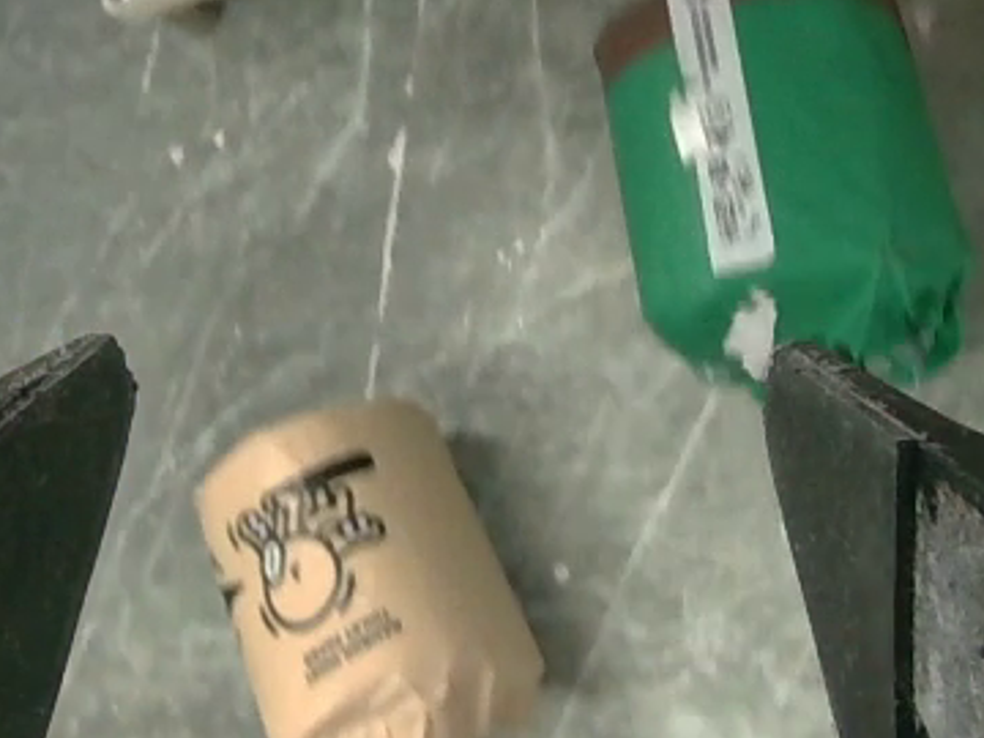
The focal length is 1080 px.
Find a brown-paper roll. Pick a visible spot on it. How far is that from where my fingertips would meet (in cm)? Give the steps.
Where the fingertips would meet: at (465, 349), depth ≈ 14.9 cm
Brown-paper roll: at (392, 651), depth ≈ 37.6 cm
Ahead = object depth - fingertip depth = 37.6 - 14.9 = 22.7 cm
Right of the fingertips ≈ -3.0 cm
Down from the fingertips ≈ 13.2 cm
Straight-line distance = √(ahead² + right² + down²) = √(22.7² + (-3.0)² + 13.2²) = 26.4 cm
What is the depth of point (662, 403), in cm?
44.1
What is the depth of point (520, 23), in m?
0.537
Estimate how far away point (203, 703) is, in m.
0.537
